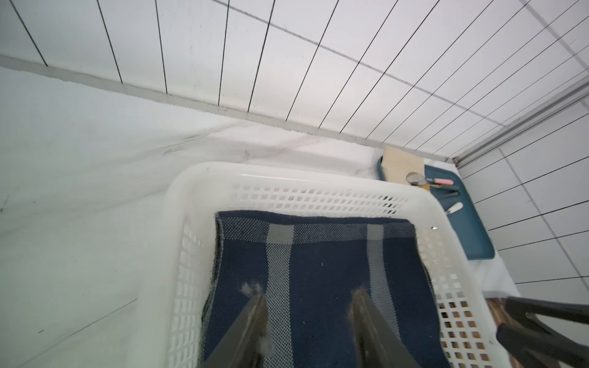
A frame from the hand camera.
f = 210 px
**Camera-wise, the spot at (465, 72) or the spot at (164, 307), which is closer? Use a full sentence.**
Of the spot at (465, 72) and the spot at (164, 307), nearest the camera position is the spot at (164, 307).

**Check if the spot at (195, 159) is closer to camera than the spot at (447, 74). (Y/N)**
Y

**What's the depth to the spot at (363, 262)? Round it. Use a full sentence.**
Seen from the camera, the spot at (363, 262) lies at a depth of 27 cm.

**How far off is the spot at (421, 320) from whoever took this picture? Round it. Use a full sentence.**
In this image, the depth of the spot at (421, 320) is roughly 26 cm.

